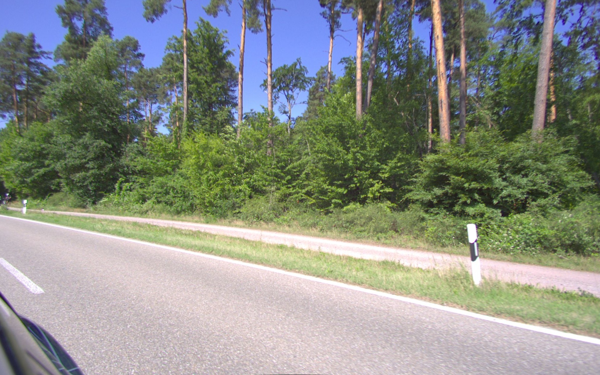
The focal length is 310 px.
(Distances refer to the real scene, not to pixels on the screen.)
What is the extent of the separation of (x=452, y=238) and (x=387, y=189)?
20.2ft

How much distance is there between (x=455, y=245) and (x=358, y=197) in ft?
22.1

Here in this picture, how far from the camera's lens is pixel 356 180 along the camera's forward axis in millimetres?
16370

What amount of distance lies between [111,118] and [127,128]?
206 centimetres

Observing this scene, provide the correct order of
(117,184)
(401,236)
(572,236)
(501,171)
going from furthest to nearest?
(117,184)
(401,236)
(501,171)
(572,236)

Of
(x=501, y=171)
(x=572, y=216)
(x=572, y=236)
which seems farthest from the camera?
(x=501, y=171)

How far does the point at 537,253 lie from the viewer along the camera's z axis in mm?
9085

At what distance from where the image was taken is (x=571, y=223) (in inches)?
377

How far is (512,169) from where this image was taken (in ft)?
40.6

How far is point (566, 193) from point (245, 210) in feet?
50.1

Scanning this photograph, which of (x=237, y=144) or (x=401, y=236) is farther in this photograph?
(x=237, y=144)

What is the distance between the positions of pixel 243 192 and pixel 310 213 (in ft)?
15.6

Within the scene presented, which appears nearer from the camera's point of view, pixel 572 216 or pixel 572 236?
pixel 572 236

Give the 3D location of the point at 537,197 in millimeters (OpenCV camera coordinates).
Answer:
(9425, 424, 12122)

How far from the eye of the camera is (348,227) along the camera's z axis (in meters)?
15.5

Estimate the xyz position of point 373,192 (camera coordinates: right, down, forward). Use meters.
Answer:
(3.93, 0.32, 15.72)

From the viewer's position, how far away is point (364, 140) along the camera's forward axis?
16.6 meters

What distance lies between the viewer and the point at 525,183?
39.1ft

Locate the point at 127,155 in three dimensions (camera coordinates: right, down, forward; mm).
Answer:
(-16610, -2995, 30926)

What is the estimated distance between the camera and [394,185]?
20116 millimetres

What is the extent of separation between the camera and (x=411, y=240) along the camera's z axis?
12.1 m

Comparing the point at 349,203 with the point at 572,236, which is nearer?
the point at 572,236

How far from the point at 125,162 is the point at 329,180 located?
2282cm
